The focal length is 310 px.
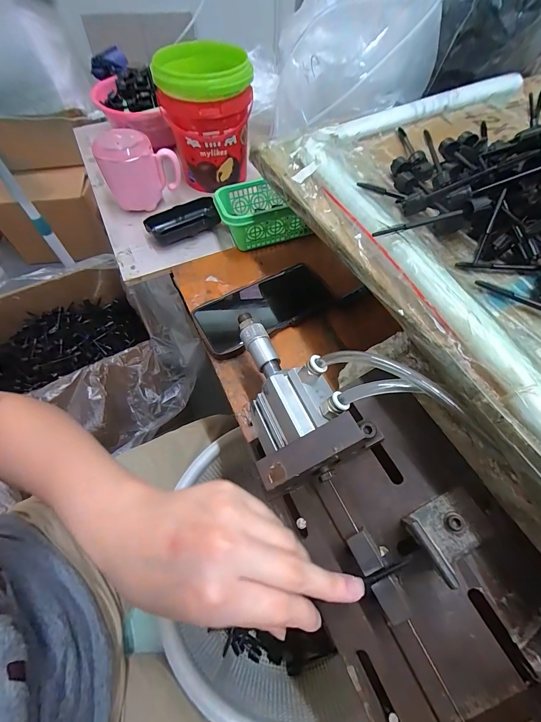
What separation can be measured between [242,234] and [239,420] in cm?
25.0

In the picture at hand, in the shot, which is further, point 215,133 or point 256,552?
point 215,133

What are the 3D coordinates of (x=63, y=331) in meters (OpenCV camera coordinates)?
(-0.546, -0.076, 0.809)

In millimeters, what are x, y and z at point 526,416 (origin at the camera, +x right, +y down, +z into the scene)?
(135, 29, 161)

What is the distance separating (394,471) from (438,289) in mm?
140

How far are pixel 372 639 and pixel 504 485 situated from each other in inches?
5.66

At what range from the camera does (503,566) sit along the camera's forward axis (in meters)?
0.200

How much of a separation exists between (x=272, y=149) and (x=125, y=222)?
0.915 feet

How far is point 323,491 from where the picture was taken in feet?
0.805

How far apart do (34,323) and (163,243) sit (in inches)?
23.55

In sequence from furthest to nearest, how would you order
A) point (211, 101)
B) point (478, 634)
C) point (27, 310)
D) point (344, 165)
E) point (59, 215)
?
point (59, 215)
point (27, 310)
point (211, 101)
point (344, 165)
point (478, 634)

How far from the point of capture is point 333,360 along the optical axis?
8.40 inches

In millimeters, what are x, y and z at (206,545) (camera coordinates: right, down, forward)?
(-32, 92, 154)

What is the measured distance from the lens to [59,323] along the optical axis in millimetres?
816

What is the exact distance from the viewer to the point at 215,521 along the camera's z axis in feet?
0.535

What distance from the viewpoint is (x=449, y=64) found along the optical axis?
40.4 centimetres

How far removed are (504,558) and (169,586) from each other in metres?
0.211

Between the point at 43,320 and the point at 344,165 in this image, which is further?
the point at 43,320

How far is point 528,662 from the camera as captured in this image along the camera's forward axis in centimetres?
18.1

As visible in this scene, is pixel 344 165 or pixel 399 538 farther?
pixel 344 165

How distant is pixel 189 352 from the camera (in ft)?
2.312

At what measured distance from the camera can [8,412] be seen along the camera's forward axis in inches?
10.19

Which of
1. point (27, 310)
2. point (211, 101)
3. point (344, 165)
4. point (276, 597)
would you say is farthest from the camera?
point (27, 310)
